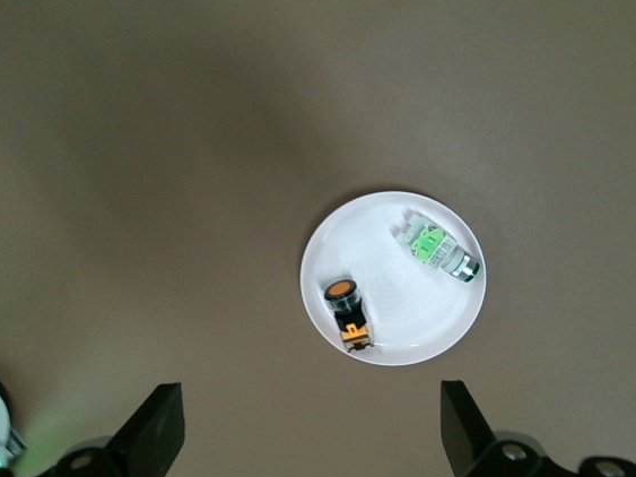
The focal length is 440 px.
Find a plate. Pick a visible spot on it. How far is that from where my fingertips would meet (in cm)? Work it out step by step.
Where the fingertips would meet: at (311, 389), depth: about 16.4 cm
Plate: at (421, 310), depth: about 45.6 cm
Forward = object depth - fingertip depth = 45.6 - 16.4 = 29.2 cm
Right of the fingertips: about 9.6 cm
Down from the fingertips: about 2.4 cm
Straight-line distance = sqrt(forward^2 + right^2 + down^2) = sqrt(29.2^2 + 9.6^2 + 2.4^2) = 30.8 cm
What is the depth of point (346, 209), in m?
0.427
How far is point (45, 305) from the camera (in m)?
0.489
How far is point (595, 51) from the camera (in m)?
0.390
